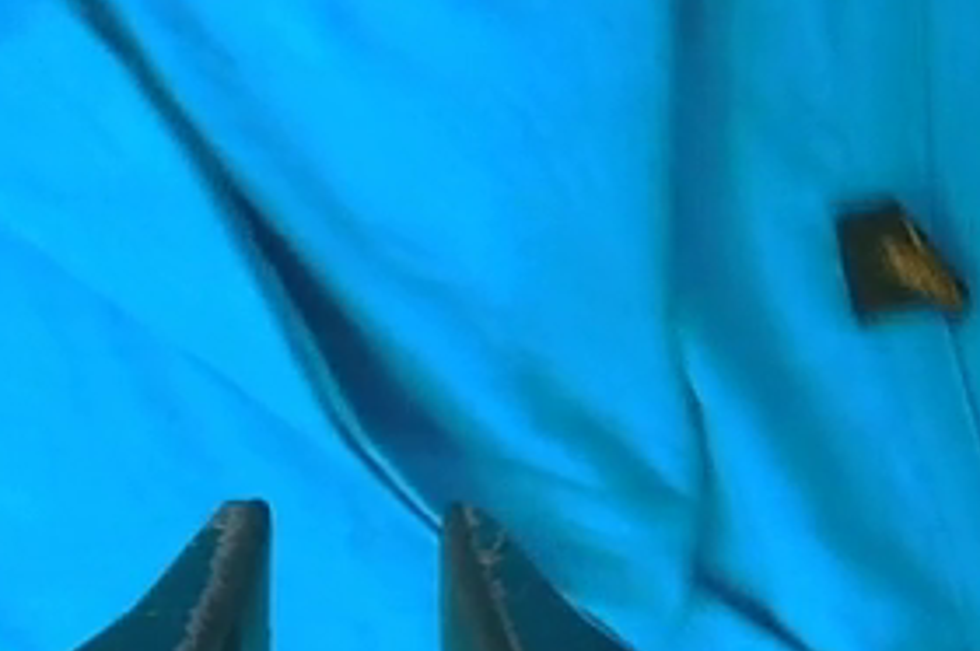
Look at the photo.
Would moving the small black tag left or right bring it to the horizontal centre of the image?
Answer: left
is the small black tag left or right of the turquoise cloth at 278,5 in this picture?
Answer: right
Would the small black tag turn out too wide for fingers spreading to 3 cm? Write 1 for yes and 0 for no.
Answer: 0
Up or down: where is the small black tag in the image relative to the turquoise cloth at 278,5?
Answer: down
